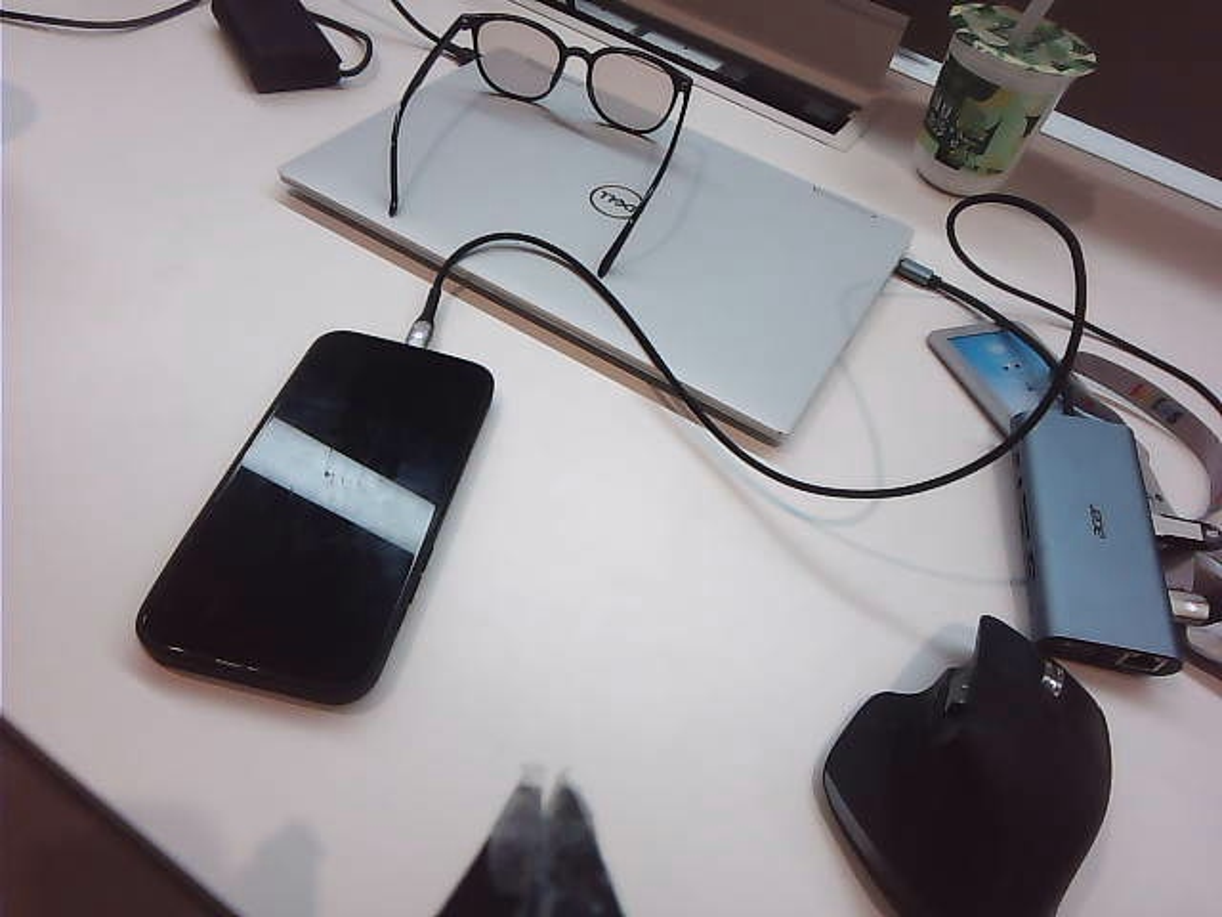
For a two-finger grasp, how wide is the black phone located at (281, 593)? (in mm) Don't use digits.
Eighty-three millimetres.
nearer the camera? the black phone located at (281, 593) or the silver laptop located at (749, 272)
The black phone.
